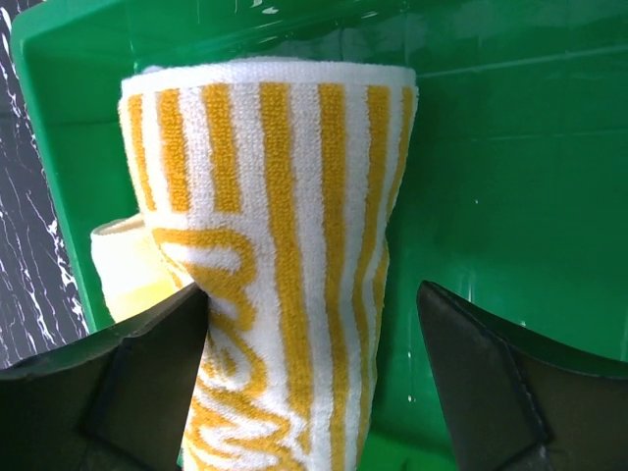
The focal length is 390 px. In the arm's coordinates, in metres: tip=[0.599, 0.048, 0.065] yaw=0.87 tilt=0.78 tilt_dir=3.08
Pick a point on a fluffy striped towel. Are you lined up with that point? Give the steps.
Fluffy striped towel: at (267, 164)
Going straight down, the gripper lands at: (313, 289)
Gap right in the image ≈ 0.006 m (measured in the arm's xy plane; from this camera angle, the point appears left of the landing spot)
Gap up in the image ≈ 0.051 m
Image right, in the arm's axes = (cos(yaw), sin(yaw)) = (cos(0.87), sin(0.87)) = (0.645, 0.764)
Image up, in the arm's axes = (-sin(yaw), cos(yaw)) = (-0.764, 0.645)
Move = gap right · image right + gap up · image up = 0.006 · (0.645, 0.764) + 0.051 · (-0.764, 0.645) = (-0.035, 0.037) m
New position = tip + move = (0.599, 0.048) + (-0.035, 0.037) = (0.564, 0.085) m
Length of the move = √((-0.035)² + 0.037²) = 0.051 m
Lined up (within 0.02 m)? 0.051 ≥ 0.02, so no
